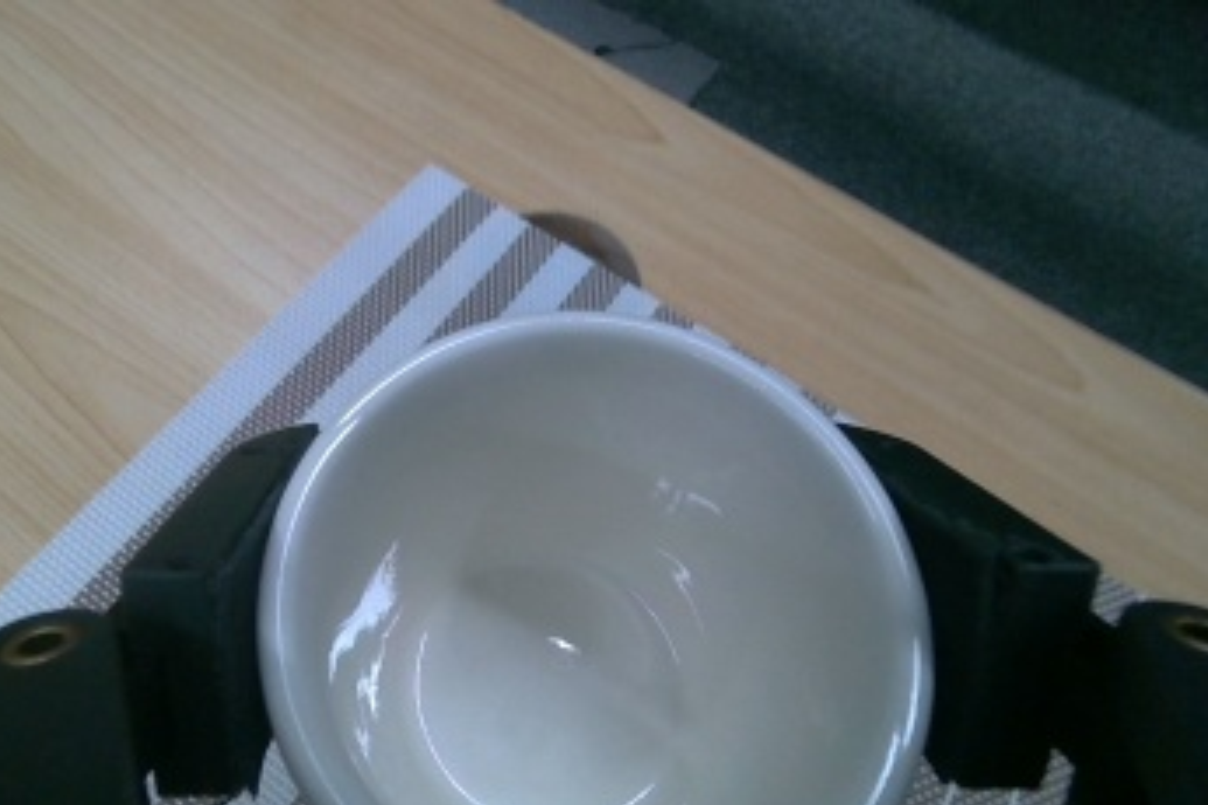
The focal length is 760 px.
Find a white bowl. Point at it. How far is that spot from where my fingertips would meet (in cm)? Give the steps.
Where the fingertips would meet: at (559, 464), depth ≈ 11.2 cm
White bowl: at (596, 621), depth ≈ 9.4 cm
Ahead = object depth − fingertip depth = 9.4 − 11.2 = -1.8 cm
Right of the fingertips ≈ 0.3 cm
Down from the fingertips ≈ 1.8 cm
Distance = √(ahead² + right² + down²) = √((-1.8)² + 0.3² + 1.8²) = 2.6 cm
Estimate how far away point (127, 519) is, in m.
0.181
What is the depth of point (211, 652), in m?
0.067
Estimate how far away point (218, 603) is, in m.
0.066
